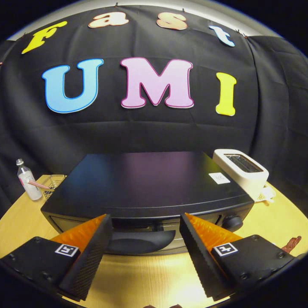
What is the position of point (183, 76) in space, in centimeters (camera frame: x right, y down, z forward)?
(15.4, -45.0, 60.0)

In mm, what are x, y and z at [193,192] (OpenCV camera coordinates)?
(57, 63, 191)

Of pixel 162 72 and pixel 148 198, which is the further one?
pixel 162 72

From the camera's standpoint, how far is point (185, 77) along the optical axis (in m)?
0.604

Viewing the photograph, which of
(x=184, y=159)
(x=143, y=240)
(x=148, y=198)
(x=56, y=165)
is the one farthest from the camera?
(x=56, y=165)

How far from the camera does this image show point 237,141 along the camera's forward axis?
0.817 m

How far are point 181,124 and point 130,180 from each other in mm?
548

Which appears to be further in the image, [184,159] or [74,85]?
[74,85]

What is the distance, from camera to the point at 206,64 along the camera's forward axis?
0.588m

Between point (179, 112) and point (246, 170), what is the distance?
468 mm

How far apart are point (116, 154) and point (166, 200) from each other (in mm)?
192

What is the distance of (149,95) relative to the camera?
611 mm

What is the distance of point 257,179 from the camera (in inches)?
11.41

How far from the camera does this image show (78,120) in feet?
1.863

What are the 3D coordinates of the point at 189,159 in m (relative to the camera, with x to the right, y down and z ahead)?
(0.076, 0.014, 0.296)

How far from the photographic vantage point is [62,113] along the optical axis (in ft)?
1.741

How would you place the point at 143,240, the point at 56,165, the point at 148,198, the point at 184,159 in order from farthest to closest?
the point at 56,165
the point at 184,159
the point at 148,198
the point at 143,240

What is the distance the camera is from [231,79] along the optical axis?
2.116ft

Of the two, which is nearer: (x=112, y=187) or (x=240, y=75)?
(x=112, y=187)

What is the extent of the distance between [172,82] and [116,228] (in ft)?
2.303

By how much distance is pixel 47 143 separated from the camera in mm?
537

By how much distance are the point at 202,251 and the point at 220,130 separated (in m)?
0.807

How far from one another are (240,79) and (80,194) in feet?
3.410
